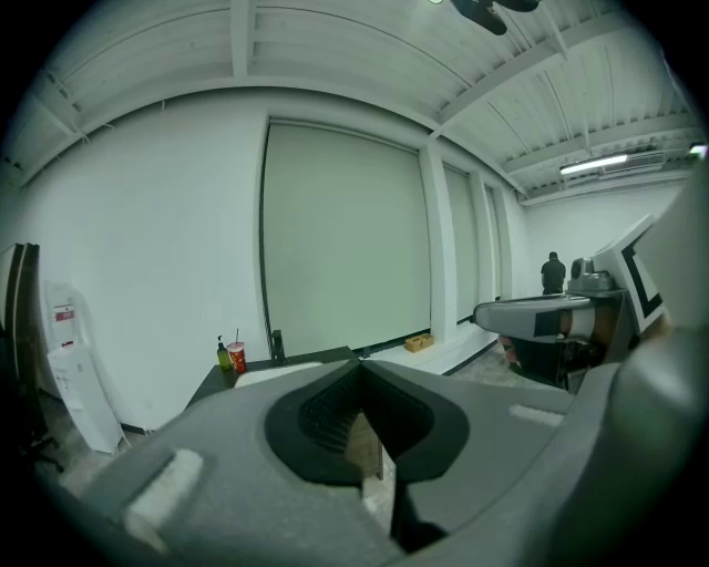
* **further back: point (472, 154) or point (348, 142):** point (472, 154)
* **point (440, 352) to point (472, 154) straight line:** 2.6 m
* **direct distance point (270, 191)–point (369, 234):** 0.8 m
* **closer: point (486, 267) or point (315, 238):** point (315, 238)
* **distance camera to point (440, 352):** 1.4 m
* **point (369, 234) distance from lens:** 1.3 m
